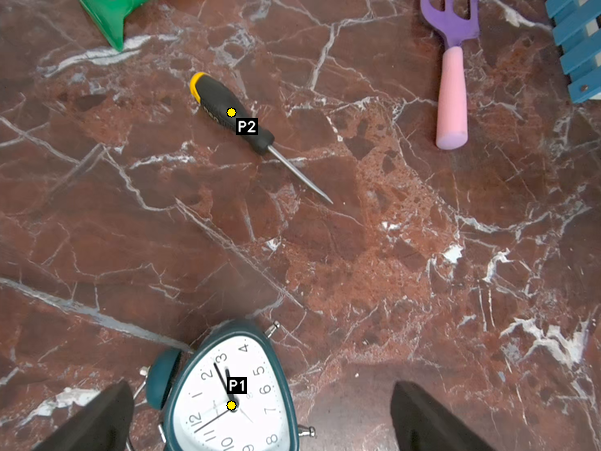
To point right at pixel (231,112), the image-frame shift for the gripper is up.
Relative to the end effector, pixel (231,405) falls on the left.
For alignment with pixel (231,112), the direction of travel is left.
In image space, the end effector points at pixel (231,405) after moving down.
